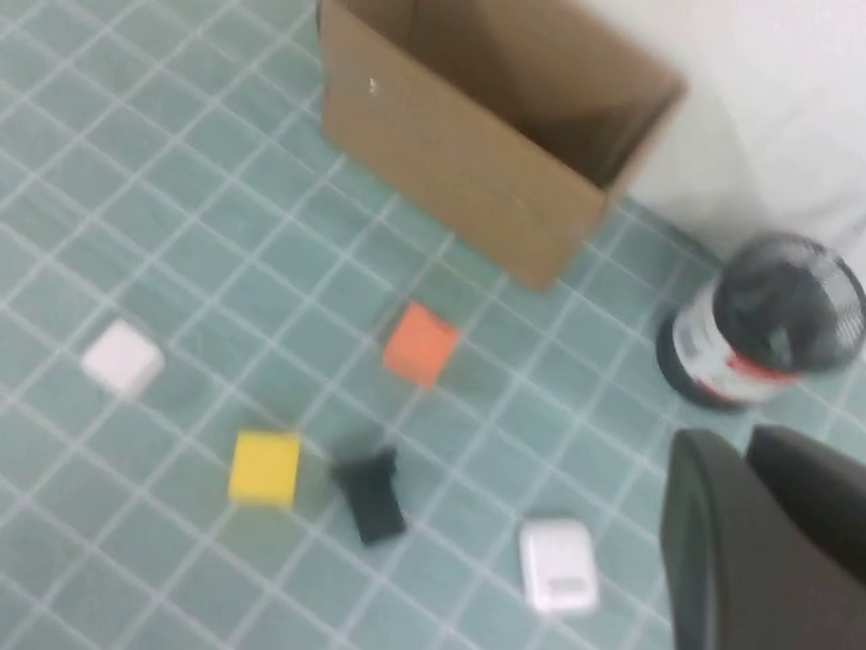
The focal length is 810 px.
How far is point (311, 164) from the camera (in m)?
0.585
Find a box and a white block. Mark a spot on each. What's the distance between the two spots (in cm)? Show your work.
Box: pixel (548, 81), depth ≈ 54.7 cm
White block: pixel (122, 362), depth ≈ 49.5 cm
Gap in the image plane ≈ 32.4 cm
Depth gap = 54.7 - 49.5 = 5.2 cm
Straight-line distance = √(gap in the image plane² + depth gap²) = √(32.4² + 5.2²) = 32.8 cm
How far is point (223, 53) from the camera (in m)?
0.607
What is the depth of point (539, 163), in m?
0.460
